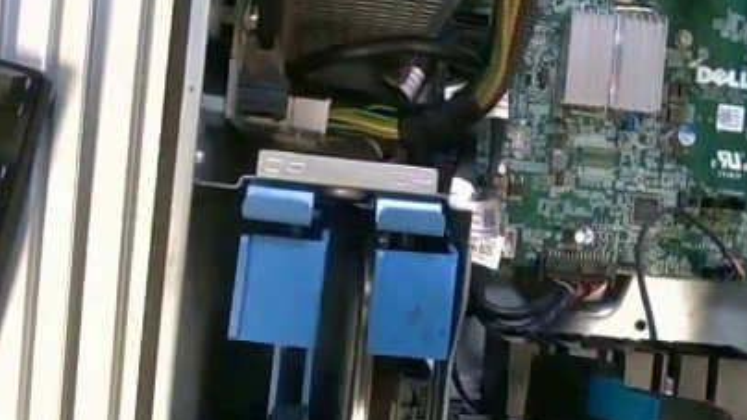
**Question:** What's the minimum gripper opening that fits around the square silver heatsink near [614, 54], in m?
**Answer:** about 0.046 m

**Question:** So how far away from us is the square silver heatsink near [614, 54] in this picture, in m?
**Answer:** about 0.318 m

